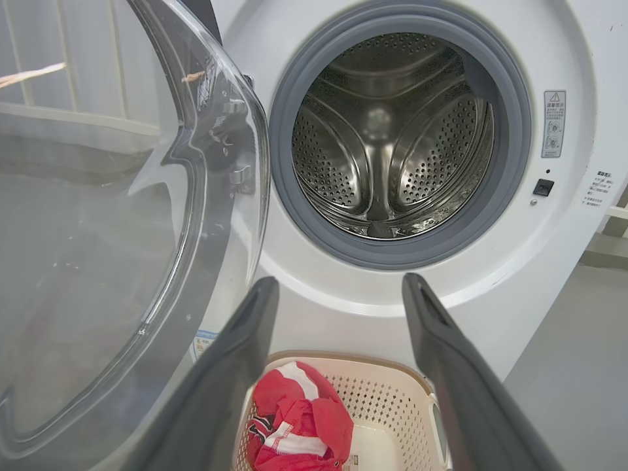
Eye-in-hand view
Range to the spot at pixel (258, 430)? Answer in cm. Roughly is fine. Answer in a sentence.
The spot at pixel (258, 430) is at a depth of 42 centimetres.
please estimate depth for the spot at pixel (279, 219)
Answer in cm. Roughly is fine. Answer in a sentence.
The spot at pixel (279, 219) has a depth from the camera of 43 centimetres.
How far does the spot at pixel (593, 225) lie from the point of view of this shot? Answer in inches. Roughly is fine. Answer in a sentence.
The spot at pixel (593, 225) sits 15 inches from the camera.
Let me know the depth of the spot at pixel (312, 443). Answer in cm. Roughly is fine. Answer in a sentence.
The camera is separated from the spot at pixel (312, 443) by 39 centimetres.
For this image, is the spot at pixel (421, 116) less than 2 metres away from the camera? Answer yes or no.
yes
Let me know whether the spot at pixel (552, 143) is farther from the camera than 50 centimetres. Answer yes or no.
no
